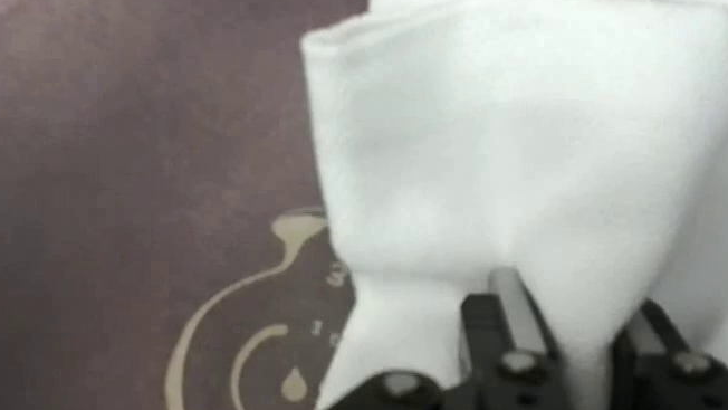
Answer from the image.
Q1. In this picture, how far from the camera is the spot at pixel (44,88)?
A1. 201 mm

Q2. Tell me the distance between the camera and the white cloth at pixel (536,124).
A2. 150 mm

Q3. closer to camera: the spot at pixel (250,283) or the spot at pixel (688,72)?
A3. the spot at pixel (688,72)

